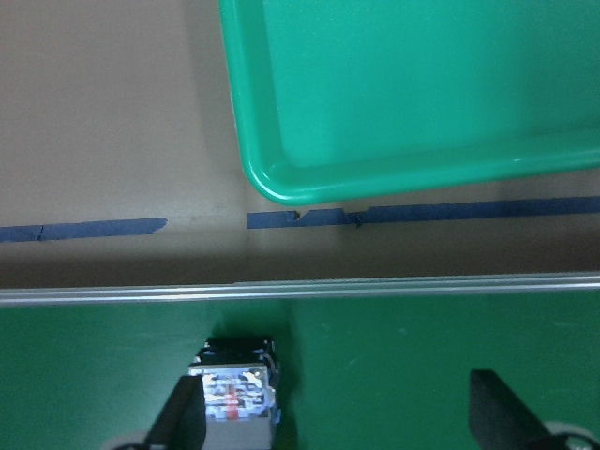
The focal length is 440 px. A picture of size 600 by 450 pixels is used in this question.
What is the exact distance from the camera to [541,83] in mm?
248

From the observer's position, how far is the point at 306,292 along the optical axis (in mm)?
203

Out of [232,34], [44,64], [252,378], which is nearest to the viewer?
[252,378]

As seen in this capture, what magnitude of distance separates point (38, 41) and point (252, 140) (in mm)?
149

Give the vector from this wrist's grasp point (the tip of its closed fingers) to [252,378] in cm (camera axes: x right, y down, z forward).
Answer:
(-3.4, 1.1, 3.6)

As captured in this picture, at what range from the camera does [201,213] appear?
27.0cm

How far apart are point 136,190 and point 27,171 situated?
7.0cm

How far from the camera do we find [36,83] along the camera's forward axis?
265 mm

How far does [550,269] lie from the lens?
265 mm

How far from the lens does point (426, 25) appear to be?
248 mm

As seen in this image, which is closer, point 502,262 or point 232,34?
point 232,34

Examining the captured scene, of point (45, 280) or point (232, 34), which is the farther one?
point (45, 280)

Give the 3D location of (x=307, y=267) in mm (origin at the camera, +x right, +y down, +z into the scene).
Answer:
(3, 26, 271)

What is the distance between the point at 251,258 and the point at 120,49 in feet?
0.486

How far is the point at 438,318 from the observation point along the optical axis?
201 mm

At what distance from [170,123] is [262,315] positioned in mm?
135

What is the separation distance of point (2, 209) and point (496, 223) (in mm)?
308

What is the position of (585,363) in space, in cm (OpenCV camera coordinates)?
(13.0, 6.3, 19.9)

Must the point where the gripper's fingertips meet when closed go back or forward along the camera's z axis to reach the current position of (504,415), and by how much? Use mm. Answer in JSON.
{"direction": "back", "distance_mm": 42}

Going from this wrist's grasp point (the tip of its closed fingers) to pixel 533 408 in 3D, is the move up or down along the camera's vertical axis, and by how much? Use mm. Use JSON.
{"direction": "down", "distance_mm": 28}

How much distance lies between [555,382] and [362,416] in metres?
0.091

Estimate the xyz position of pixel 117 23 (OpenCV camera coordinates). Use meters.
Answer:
(-0.110, -0.120, 0.259)

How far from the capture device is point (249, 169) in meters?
0.238

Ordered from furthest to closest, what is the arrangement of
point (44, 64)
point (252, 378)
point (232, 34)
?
point (44, 64), point (232, 34), point (252, 378)

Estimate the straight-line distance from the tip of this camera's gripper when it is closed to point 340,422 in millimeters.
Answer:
61

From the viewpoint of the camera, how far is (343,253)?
26.9cm

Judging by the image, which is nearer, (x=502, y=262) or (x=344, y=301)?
(x=344, y=301)
